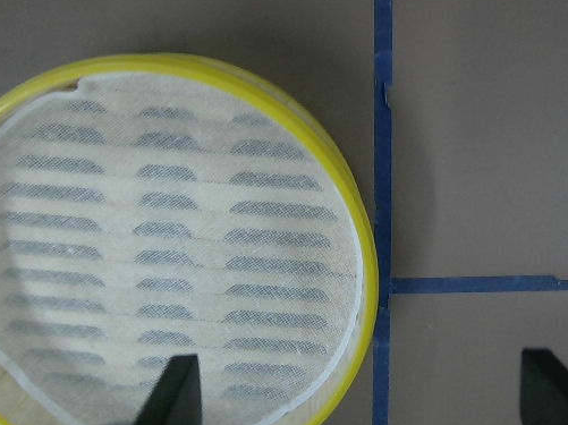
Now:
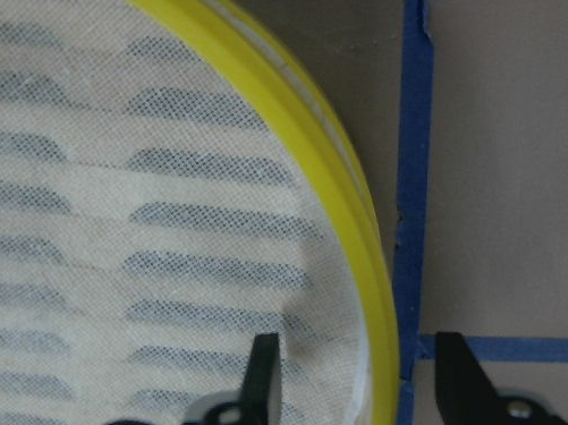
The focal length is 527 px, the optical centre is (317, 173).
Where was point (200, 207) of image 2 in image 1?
[268, 203]
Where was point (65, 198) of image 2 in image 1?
[194, 201]
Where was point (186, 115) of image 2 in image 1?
[262, 154]
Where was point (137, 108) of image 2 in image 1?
[236, 151]
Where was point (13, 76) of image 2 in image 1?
[169, 136]
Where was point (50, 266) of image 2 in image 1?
[184, 239]
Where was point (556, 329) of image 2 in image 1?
[471, 271]
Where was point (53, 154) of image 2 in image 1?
[190, 177]
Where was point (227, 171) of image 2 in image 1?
[283, 183]
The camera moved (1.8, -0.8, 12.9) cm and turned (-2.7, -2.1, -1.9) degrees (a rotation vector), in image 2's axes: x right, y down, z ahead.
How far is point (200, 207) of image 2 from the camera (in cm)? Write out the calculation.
In image 1: (268, 203)
Lens distortion: small
Without the rotation = (268, 203) rotated by (2.7, 2.1, 1.9) degrees = (287, 177)
Shift in x = 287 − 200 = 87 px
Pixels from centre = 287 − 317 = -30 px
Depth = (focal length × move right − pixels from centre × move ahead) ÷ shift = (527 × 1.8 − (-30) × 12.9) ÷ 87 = (948.6 − (-387)) ÷ 87 = 1335.6 ÷ 87 = 15.4 cm
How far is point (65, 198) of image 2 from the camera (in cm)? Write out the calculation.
In image 1: (194, 201)
Lens distortion: small
Without the rotation = (194, 201) rotated by (2.7, 2.1, 1.9) degrees = (214, 172)
Shift in x = 214 − 65 = 149 px
Pixels from centre = 214 − 317 = -103 px
Depth = (focal length × move right − pixels from centre × move ahead) ÷ shift = (527 × 1.8 − (-103) × 12.9) ÷ 149 = (948.6 − (-1328.7)) ÷ 149 = 2277.3 ÷ 149 = 15.3 cm
